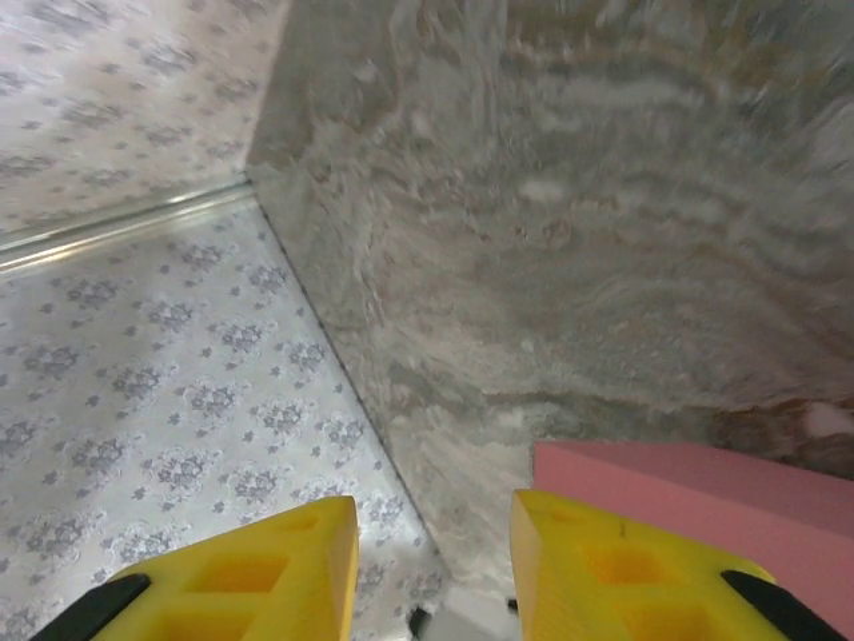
<question>Should the end effector go left or right so it's aligned with the paper box seen at (694, 488)?</question>
<answer>Right.</answer>
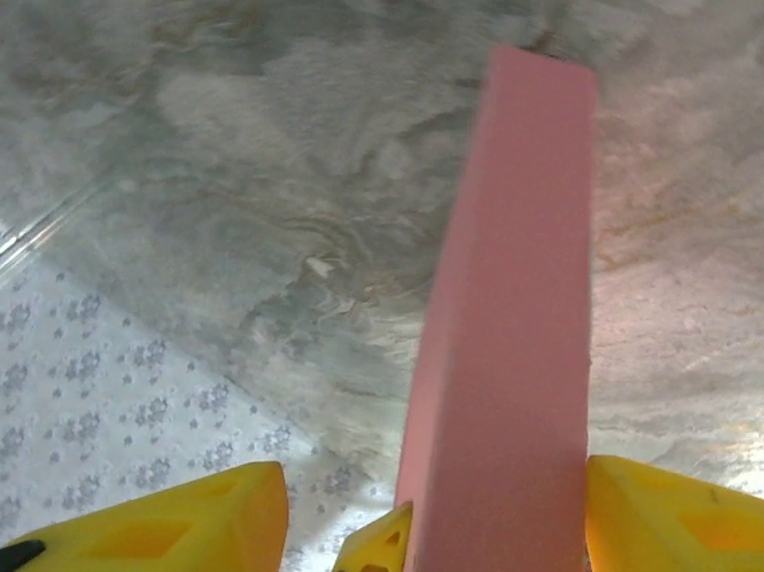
<question>Should the end effector go left or right so it's aligned with the paper box seen at (514, 326)?</question>
<answer>Right.</answer>
